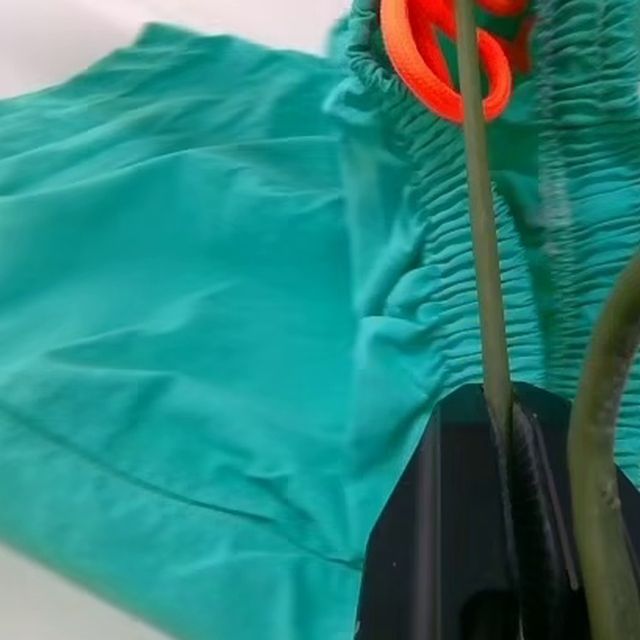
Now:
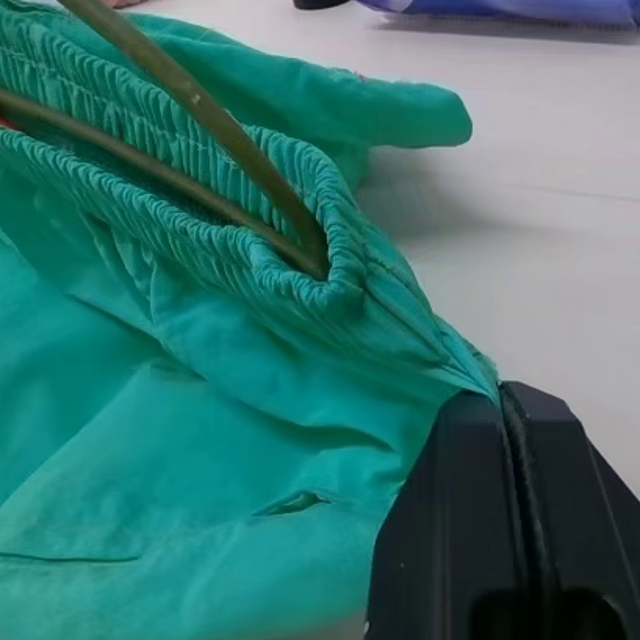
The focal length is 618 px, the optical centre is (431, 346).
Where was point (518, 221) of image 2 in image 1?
hidden
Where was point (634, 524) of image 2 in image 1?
on the gripper
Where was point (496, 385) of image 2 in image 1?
on the gripper
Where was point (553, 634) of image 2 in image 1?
on the gripper
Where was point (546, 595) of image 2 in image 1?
on the gripper
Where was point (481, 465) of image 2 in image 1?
on the gripper
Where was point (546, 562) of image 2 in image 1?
on the gripper
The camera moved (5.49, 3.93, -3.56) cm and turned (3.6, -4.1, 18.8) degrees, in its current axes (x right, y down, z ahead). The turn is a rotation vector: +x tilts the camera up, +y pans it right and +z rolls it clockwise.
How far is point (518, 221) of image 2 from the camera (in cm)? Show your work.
Match in image 1: hidden, so can't triangulate
Depth ≈ 27.9 cm
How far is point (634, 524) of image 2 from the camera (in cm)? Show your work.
Match in image 1: it moves with the camera, so can't triangulate
Depth ≈ 6.6 cm
